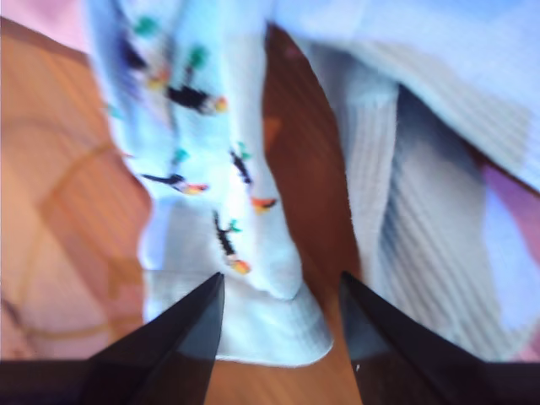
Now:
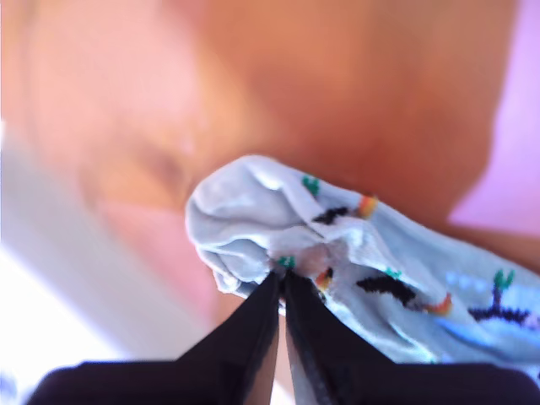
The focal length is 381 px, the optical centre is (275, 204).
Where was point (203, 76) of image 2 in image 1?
[64, 252]
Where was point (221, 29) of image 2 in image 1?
[80, 227]
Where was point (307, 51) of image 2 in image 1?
[127, 248]
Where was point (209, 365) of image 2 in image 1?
on the gripper
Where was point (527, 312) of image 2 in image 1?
out of view
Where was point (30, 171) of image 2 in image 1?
out of view
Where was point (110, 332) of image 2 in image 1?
out of view
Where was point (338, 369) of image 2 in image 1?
on the gripper
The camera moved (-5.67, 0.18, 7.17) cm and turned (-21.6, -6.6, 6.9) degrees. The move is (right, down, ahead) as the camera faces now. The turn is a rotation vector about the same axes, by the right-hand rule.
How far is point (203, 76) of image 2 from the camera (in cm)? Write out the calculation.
Same point in image 1: (64, 252)
Lens distortion: small
Corrected for the turn = (64, 252) rotated by (21.6, 6.6, -6.9) degrees = (115, 129)
Parallax in x = 115 - 203 = -88 px
Pixels from centre = 115 - 275 = -160 px
Depth = (focal length * move right - pixels from centre * move ahead) / parallax = (381 * (-5.67) - (-160) * 7.17) / (-88) = (-2160.27 - (-1147.2)) / (-88) = -1013.07 / (-88) = 11.5 cm
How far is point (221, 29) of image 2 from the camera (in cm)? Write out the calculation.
Same point in image 1: (80, 227)
Lens distortion: small
Corrected for the turn = (80, 227) rotated by (21.6, 6.6, -6.9) degrees = (122, 103)
Parallax in x = 122 - 221 = -99 px
Pixels from centre = 122 - 275 = -153 px
Depth = (focal length * move right - pixels from centre * move ahead) / parallax = (381 * (-5.67) - (-153) * 7.17) / (-99) = (-2160.27 - (-1097.01)) / (-99) = -1063.26 / (-99) = 10.7 cm
